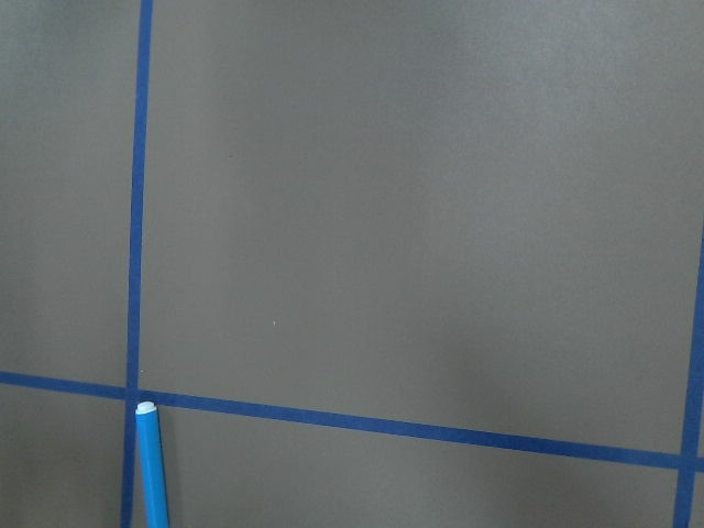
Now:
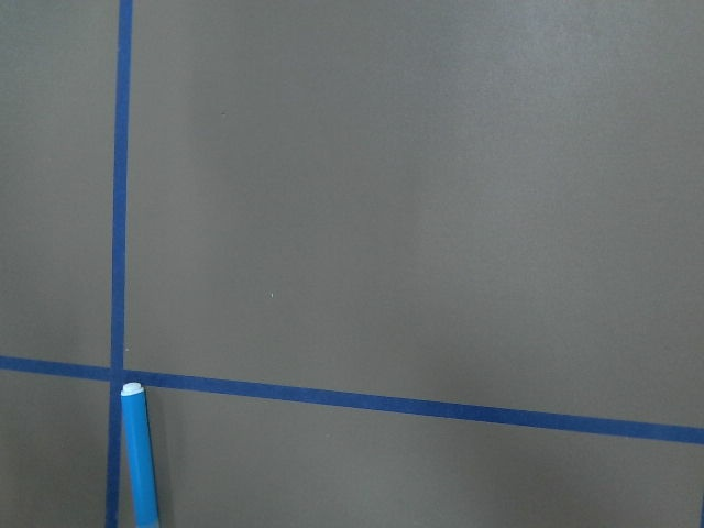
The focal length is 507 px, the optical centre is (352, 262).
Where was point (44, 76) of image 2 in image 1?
[68, 118]
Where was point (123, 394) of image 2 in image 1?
[138, 412]
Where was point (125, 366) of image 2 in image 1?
[140, 386]
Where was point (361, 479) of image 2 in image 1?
[356, 495]
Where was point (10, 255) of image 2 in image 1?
[35, 282]
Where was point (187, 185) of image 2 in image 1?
[198, 220]
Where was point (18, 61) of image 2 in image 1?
[45, 103]
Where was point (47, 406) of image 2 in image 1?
[67, 422]
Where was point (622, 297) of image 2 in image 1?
[599, 331]
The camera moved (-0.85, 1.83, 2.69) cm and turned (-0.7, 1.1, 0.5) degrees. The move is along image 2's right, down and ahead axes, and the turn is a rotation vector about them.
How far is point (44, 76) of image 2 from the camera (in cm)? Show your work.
Match in image 1: (68, 118)
Lens distortion: small
Without the rotation = (68, 118) rotated by (0.7, -1.1, -0.5) degrees = (53, 112)
Disparity in y = 112 - 76 = 36 px
Pixels from centre = 112 - 262 = -150 px
Depth = (focal length * move down - pixels from centre * move ahead) / disparity = (507 * 1.83 - (-150) * 2.69) / 36 = (927.81 - (-403.5)) / 36 = 1331.31 / 36 = 37.0 cm
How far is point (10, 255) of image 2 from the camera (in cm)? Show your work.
Match in image 1: (35, 282)
Lens distortion: small
Without the rotation = (35, 282) rotated by (0.7, -1.1, -0.5) degrees = (22, 279)
Disparity in y = 279 - 255 = 24 px
Pixels from centre = 279 - 262 = 17 px
Depth = (focal length * move down - pixels from centre * move ahead) / disparity = (507 * 1.83 - 17 * 2.69) / 24 = (927.81 - 45.73) / 24 = 882.08 / 24 = 36.8 cm
